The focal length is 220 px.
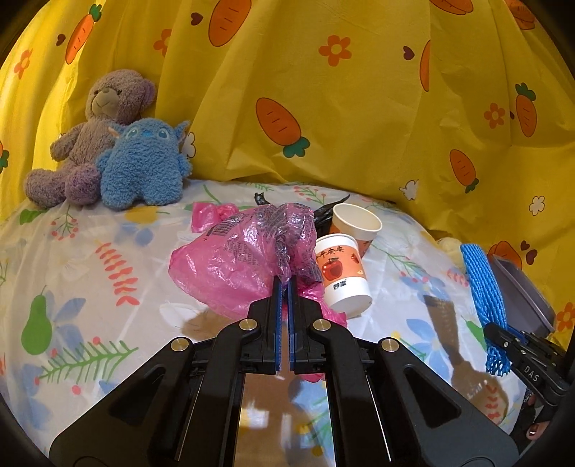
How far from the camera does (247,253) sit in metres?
0.123

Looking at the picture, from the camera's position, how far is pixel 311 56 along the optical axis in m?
0.374

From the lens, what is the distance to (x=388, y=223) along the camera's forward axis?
436 mm

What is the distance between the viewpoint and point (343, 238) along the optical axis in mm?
249

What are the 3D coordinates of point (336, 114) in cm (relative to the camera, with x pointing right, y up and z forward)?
(11.3, 24.8, 42.1)

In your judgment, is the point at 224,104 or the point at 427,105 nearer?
the point at 224,104

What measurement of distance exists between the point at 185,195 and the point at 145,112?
0.919ft

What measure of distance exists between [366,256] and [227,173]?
310mm

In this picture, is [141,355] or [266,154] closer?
[141,355]

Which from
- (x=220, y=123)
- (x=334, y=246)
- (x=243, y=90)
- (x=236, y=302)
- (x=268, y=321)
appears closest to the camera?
(x=268, y=321)

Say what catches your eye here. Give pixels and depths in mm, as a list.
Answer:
- bag (230, 266): 122 mm
- yellow curtain (359, 107): 388 mm

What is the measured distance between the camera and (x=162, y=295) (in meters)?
0.203

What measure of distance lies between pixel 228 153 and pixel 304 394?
0.403 m

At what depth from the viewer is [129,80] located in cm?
32.0

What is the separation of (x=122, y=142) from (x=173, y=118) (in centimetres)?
13.5

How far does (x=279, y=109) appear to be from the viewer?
0.442 metres

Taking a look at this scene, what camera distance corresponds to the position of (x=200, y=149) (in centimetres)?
39.6

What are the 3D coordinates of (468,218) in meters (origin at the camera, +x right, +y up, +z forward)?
(0.627, 0.034, 0.550)
